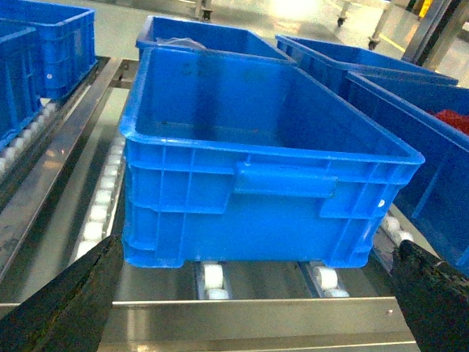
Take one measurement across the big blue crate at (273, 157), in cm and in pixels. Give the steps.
True size ≈ 32.2 cm
Edge pixels: (125, 157), (422, 157)
Size in pixels = 422 - 125 = 297 px
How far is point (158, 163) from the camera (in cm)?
30.9
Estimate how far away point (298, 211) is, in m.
0.365
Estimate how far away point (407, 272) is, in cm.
8.6
